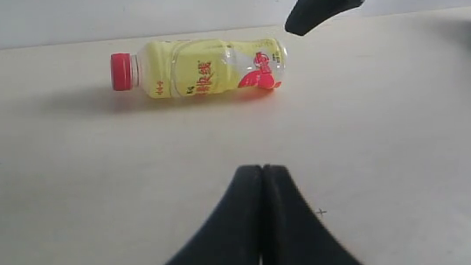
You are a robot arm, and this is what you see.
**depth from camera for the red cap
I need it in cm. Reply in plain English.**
The distance between the lens and the red cap is 45.9 cm.

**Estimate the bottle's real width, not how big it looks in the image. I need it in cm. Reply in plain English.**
The breadth of the bottle is about 6.2 cm.

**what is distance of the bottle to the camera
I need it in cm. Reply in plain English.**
From the lens, the bottle is about 46.3 cm away.

